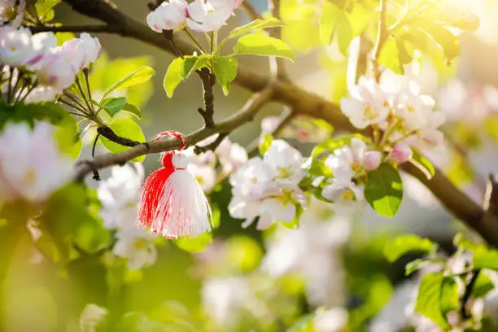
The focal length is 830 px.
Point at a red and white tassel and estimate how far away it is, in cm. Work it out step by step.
Position in the image: (174, 198)
Opposite edges: (165, 132), (179, 237)
Size in the image = sqrt((179 - 165)**2 + (237 - 132)**2) = 106 px
Actual size ~ 6.0 cm
Depth = focal length * actual size / size in the image = 830 * 6.0 / 106 = 47.0 cm
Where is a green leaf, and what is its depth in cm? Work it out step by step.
Position in the image: (264, 46)
Opposite edges: (237, 42), (293, 52)
Size in the image = sqrt((293 - 237)**2 + (52 - 42)**2) = 57 px
Actual size ~ 3.1 cm
Depth = focal length * actual size / size in the image = 830 * 3.1 / 57 = 45.1 cm
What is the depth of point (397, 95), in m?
0.521
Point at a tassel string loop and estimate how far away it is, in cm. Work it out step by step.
Position in the image: (172, 136)
Opposite edges: (158, 133), (185, 141)
Size in the image = sqrt((185 - 158)**2 + (141 - 133)**2) = 28 px
Actual size ~ 1.6 cm
Depth = focal length * actual size / size in the image = 830 * 1.6 / 28 = 47.4 cm
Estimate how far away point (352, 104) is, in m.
0.515
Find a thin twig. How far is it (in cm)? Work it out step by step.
Position in the image: (207, 97)
Opposite edges: (206, 68), (208, 127)
Size in the image = sqrt((208 - 206)**2 + (127 - 68)**2) = 59 px
Actual size ~ 3.2 cm
Depth = focal length * actual size / size in the image = 830 * 3.2 / 59 = 45.0 cm
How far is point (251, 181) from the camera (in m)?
0.521
